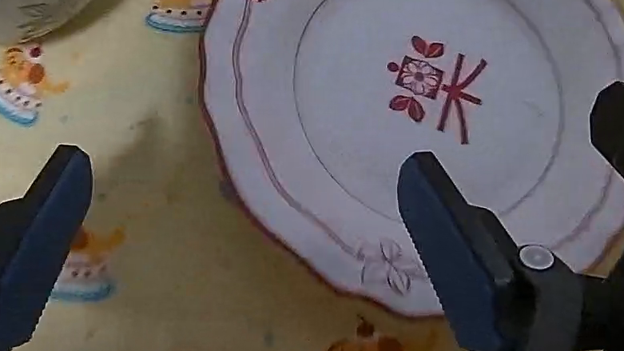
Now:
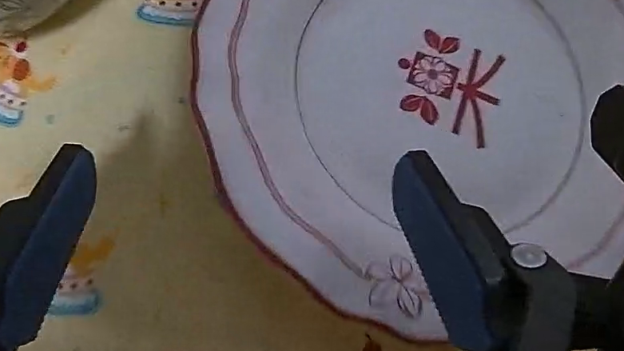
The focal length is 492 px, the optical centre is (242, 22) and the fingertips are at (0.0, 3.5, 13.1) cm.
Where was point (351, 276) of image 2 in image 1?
[346, 257]
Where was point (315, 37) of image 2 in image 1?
[311, 44]
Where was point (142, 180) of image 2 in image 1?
[150, 175]
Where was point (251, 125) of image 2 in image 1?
[254, 123]
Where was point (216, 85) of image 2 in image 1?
[222, 88]
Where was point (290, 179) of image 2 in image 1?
[290, 171]
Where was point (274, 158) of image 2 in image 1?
[275, 152]
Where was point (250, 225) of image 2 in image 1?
[255, 213]
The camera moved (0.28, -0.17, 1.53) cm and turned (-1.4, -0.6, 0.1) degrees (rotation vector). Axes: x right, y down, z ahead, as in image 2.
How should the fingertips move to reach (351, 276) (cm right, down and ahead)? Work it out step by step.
Match in image 1: (346, 257)
Lens distortion: too large to triangulate
Depth ~ 11.4 cm
Right of the camera ~ 2.9 cm
Down from the camera ~ 6.6 cm
Offset = (right, down, depth) - fingertips = (2.9, 6.6, 11.4) - (0.0, 3.5, 13.1) = (2.9, 3.1, -1.7) cm
Would the fingertips close on that exact spot? no
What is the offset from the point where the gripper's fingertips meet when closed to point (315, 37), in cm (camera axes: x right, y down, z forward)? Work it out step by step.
Match in image 1: (311, 44)
Lens distortion: small
Corrected for the turn = (311, 44) rotated by (1.4, 0.6, -0.1) degrees = (316, 32)
Disparity in y = 32 - 37 = -5 px, too small to triangulate
Depth ~ 17.5 cm
Right of the camera = (x - centre x) * depth / focal length = (315 - 242) * 17.5 / 492 = 2.6 cm
Down from the camera = (y - centre y) * depth / focal length = (37 - 22) * 17.5 / 492 = 0.5 cm
Offset = (right, down, depth) - fingertips = (2.6, 0.5, 17.5) - (0.0, 3.5, 13.1) = (2.6, -3.0, 4.4) cm
Would the fingertips close on that exact spot? no
